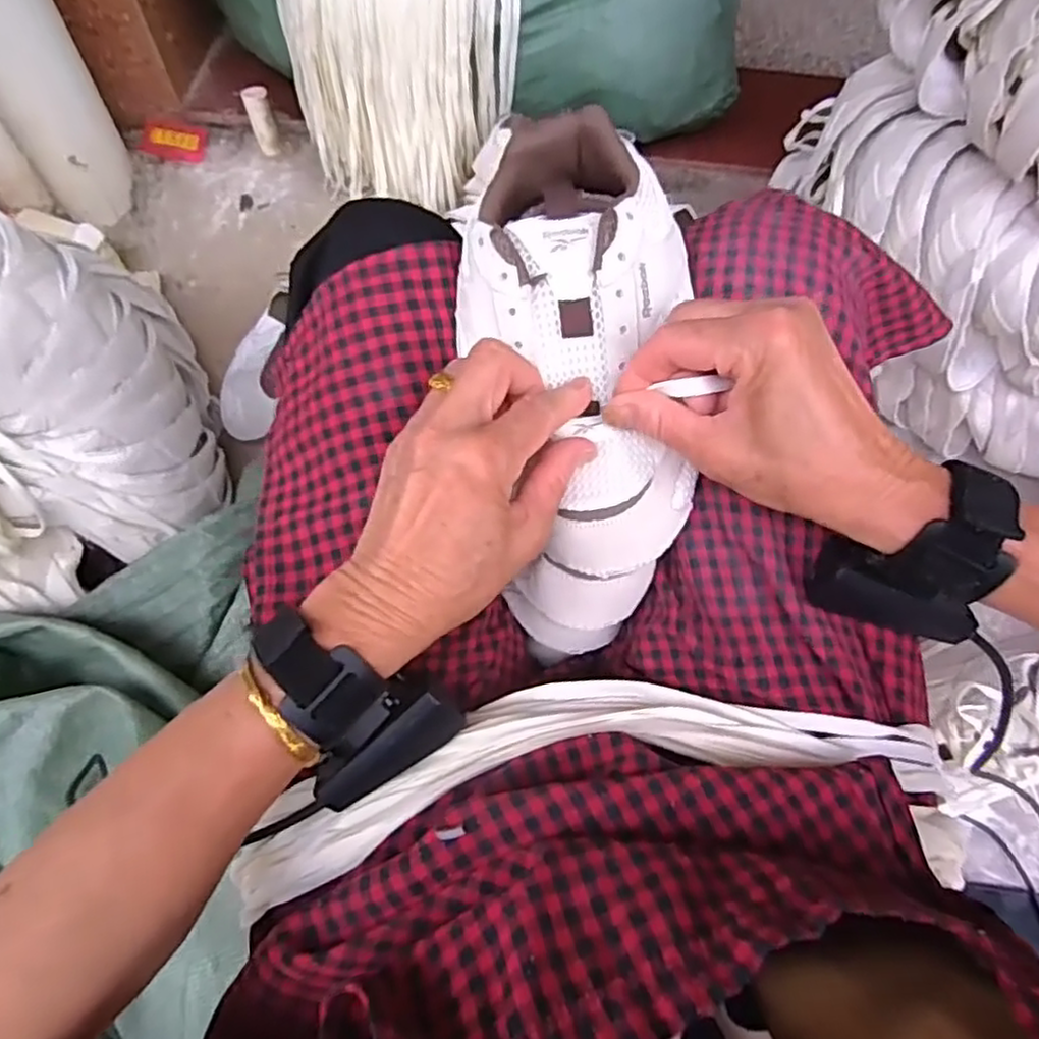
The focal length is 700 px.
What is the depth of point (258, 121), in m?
0.92
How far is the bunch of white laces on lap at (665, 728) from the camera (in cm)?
33.5
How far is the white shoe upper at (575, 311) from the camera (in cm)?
36.4
